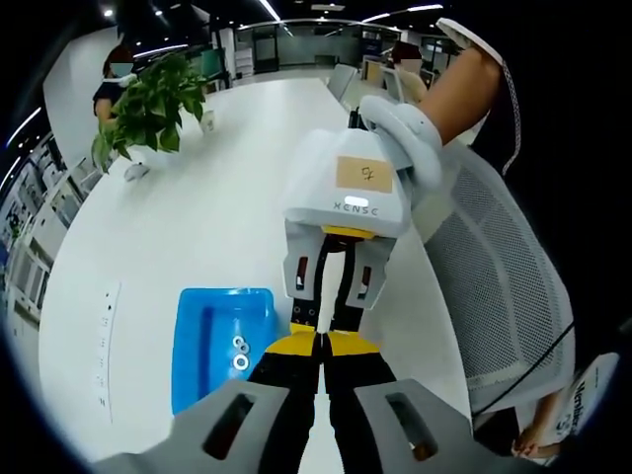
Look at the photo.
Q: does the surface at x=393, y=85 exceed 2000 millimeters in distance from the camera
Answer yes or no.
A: no
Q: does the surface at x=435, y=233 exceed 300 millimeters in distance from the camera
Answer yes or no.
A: yes
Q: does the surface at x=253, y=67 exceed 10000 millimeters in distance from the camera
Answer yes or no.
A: no
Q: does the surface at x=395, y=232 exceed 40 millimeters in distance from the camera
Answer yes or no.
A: yes
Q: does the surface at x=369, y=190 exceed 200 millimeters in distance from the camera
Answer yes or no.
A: no
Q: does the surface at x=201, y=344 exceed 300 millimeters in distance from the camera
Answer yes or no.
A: no
